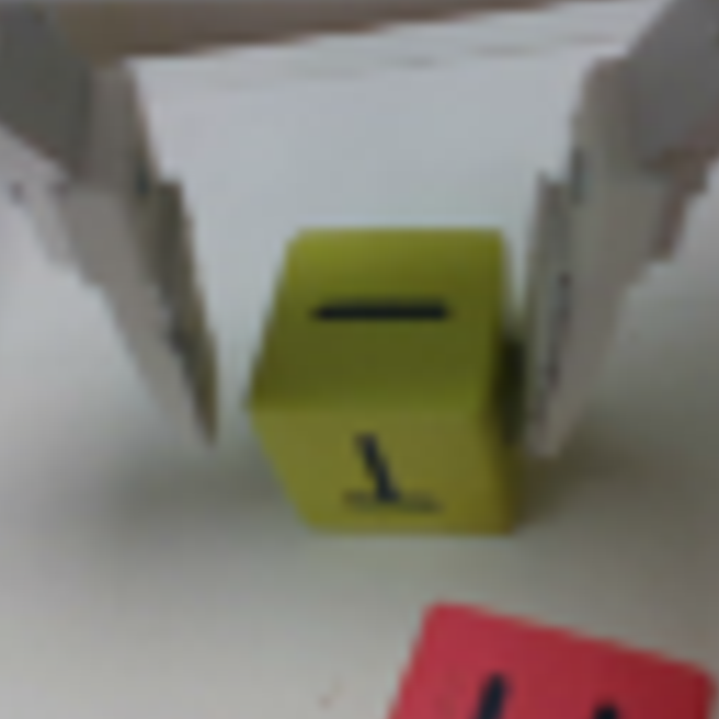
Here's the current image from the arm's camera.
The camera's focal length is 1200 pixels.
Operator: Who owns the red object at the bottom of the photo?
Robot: The photo doesn't show who owns it, so I can't tell.
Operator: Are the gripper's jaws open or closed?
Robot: Open
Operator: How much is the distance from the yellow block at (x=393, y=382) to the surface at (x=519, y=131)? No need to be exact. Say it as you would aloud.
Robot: nine centimetres
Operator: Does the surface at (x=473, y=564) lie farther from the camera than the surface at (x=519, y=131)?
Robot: no
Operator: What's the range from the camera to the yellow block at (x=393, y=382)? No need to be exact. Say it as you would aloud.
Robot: eighteen centimetres
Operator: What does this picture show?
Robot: A gripper's two jaws are on either side of a yellow block with black markings on a pale surface, with part of a red object with dark markings in front.
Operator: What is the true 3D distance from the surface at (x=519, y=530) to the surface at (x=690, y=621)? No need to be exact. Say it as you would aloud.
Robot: three centimetres
